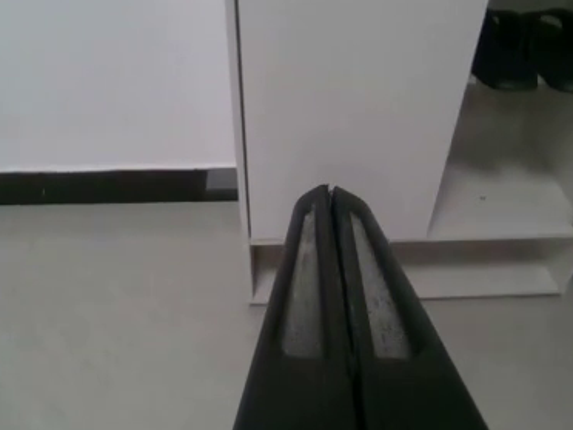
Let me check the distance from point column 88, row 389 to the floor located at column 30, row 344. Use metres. About 0.132 metres.
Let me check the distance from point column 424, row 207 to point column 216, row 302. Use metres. About 0.366 metres.
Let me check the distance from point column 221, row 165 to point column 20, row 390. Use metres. About 0.493 metres.
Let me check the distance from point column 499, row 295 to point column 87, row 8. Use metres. About 0.799 metres.
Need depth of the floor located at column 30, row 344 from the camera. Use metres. The floor located at column 30, row 344 sits about 0.760 metres away.
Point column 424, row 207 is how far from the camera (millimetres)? The depth is 681 millimetres.
